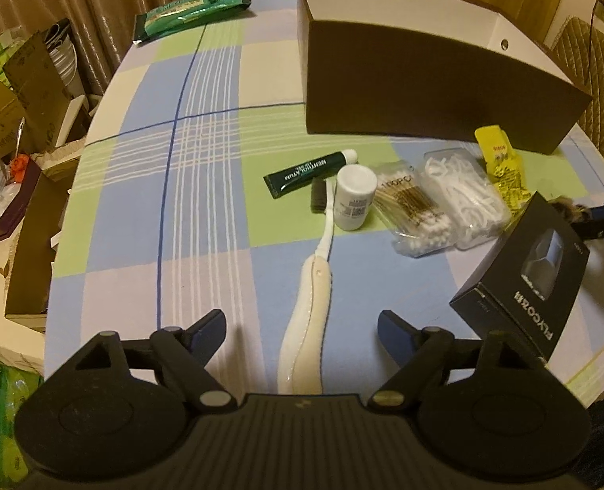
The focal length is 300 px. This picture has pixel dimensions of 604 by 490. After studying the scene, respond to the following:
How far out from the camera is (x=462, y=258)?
0.21 meters

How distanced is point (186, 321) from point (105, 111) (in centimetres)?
31.7

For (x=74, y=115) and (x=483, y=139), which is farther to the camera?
(x=74, y=115)

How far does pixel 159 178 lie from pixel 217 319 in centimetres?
18.3

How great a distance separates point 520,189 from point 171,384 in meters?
0.32

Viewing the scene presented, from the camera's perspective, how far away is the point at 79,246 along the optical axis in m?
0.21

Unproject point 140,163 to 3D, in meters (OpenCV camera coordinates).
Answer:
(-0.162, -0.082, 0.259)

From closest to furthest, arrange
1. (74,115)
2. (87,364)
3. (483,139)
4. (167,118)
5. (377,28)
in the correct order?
(87,364)
(377,28)
(483,139)
(167,118)
(74,115)

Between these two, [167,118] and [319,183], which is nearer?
[319,183]

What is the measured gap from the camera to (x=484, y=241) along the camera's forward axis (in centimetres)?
21.5

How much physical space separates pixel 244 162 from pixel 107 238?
14.2cm

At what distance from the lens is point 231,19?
1.397 feet

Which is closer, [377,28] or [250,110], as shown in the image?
[377,28]

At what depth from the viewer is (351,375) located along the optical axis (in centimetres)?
17.4

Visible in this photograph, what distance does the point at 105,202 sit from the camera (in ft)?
0.78

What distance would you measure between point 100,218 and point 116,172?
2.18 inches

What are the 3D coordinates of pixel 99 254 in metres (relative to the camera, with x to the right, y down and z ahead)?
(-0.174, 0.008, 0.212)

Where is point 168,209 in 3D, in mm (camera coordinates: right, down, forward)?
(-114, -30, 233)

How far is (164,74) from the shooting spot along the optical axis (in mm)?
336

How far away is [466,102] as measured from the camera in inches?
9.05

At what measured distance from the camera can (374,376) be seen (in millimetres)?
173

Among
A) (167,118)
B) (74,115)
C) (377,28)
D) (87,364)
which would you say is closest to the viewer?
(87,364)

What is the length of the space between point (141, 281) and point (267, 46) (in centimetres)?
37.0
